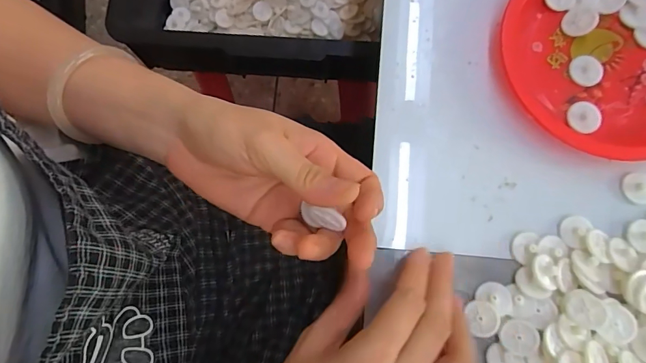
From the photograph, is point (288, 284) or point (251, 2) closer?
point (288, 284)

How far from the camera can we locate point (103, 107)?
26.5 centimetres

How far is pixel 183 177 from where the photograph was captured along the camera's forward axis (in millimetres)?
252

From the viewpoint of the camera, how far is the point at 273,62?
41.3 centimetres

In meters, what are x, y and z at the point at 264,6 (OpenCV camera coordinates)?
(-0.066, -0.198, 0.476)

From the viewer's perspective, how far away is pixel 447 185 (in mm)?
286

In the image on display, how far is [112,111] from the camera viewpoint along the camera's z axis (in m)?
0.263

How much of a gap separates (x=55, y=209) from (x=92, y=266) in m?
0.099

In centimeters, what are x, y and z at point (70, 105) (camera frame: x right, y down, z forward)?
(-16.4, -5.0, 27.3)

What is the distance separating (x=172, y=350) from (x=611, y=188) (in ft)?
1.031

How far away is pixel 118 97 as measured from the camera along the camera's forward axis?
259 millimetres

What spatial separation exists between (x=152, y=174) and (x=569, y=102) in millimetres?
313

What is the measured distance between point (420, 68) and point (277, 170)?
0.149 meters

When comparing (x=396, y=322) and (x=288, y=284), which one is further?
(x=288, y=284)

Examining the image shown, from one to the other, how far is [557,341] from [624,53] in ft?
0.682

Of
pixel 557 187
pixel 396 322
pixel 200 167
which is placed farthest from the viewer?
pixel 557 187

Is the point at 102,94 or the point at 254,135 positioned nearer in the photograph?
the point at 254,135

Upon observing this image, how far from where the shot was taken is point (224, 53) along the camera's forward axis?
41.4 centimetres

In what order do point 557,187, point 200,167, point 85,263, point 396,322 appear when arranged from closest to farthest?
1. point 85,263
2. point 396,322
3. point 200,167
4. point 557,187

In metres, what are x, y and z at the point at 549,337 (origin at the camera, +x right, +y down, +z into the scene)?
(0.133, 0.092, 0.246)

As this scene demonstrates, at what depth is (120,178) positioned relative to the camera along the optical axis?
0.322 meters

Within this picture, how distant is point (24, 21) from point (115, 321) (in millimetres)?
222

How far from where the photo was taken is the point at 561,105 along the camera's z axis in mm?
294
